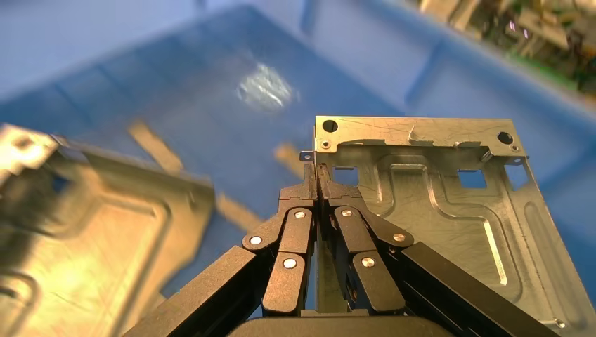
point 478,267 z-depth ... 15 centimetres
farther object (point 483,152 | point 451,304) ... point 483,152
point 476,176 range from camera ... 18 centimetres
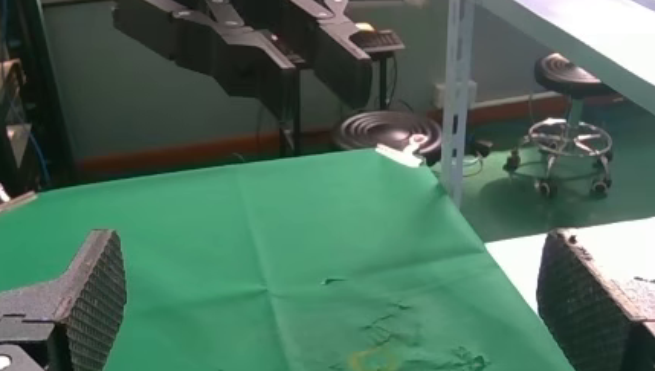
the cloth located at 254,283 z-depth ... 70 centimetres
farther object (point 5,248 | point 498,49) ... point 498,49
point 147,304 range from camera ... 67 centimetres
